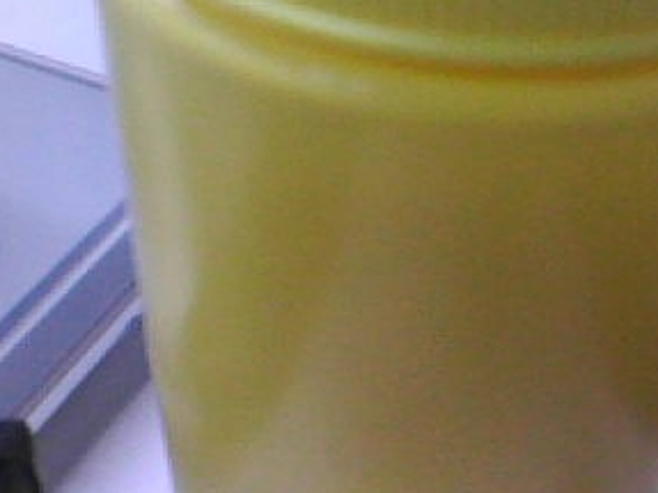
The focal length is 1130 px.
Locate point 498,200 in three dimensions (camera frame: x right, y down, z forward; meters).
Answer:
(0.012, -0.003, 0.081)

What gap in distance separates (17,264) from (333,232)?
13.9cm

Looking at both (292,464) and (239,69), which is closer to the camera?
(239,69)

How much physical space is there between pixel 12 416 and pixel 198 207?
0.12 m

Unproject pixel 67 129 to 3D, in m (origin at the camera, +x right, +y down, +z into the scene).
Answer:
(-0.054, -0.024, 0.240)

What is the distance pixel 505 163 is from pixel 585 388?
0.087 feet

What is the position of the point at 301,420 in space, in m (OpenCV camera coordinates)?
(-0.002, 0.015, 0.099)

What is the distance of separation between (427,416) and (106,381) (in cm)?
14.5

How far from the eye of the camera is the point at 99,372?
0.23 metres

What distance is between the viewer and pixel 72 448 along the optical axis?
22.2cm

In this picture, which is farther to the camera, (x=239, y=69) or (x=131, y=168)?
(x=131, y=168)

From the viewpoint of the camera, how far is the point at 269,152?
83mm

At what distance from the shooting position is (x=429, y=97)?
0.253 feet

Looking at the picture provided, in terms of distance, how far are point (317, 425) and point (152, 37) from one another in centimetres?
3.6

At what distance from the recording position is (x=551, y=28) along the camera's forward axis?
7.5 cm

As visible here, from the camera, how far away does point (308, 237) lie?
86mm

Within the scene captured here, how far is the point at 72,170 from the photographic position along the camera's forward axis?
0.23 metres

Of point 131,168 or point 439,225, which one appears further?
point 131,168

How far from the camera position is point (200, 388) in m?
0.11

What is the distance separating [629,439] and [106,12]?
2.37 inches

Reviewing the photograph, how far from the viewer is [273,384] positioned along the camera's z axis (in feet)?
0.32
